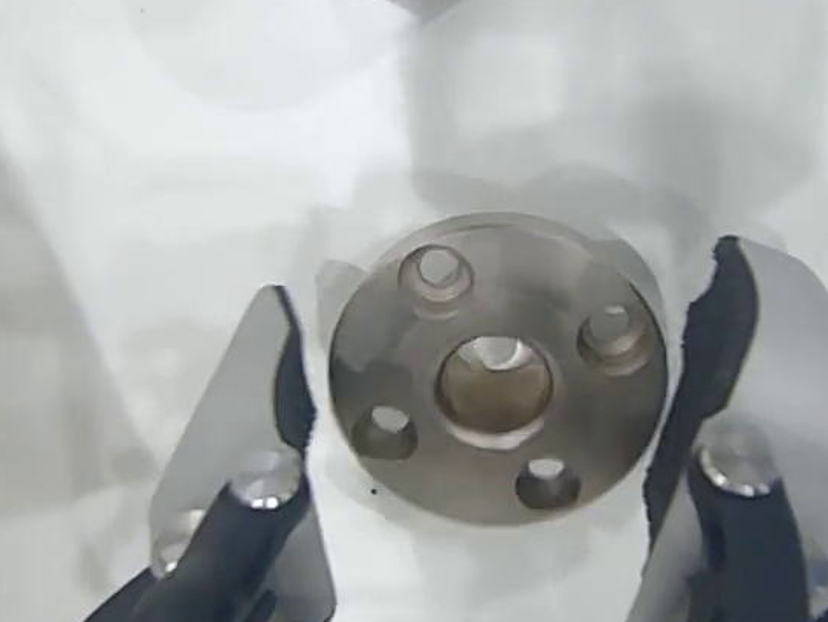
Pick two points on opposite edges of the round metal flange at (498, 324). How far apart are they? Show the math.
Real span ≈ 5.1 cm
Endpoints: (498, 214), (498, 523)
Span in pixels = 523 - 214 = 309 px
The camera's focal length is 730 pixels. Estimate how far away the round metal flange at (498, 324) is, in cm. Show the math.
Depth = focal length · real span / span in pixels = 730 · 5.1 / 309 = 12.0 cm
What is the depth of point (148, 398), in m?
0.158
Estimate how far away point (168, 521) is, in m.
0.087
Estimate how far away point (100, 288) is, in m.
0.150
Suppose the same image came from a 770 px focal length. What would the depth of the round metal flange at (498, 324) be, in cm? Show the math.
Depth = focal length · real span / span in pixels = 770 · 5.1 / 309 = 12.7 cm
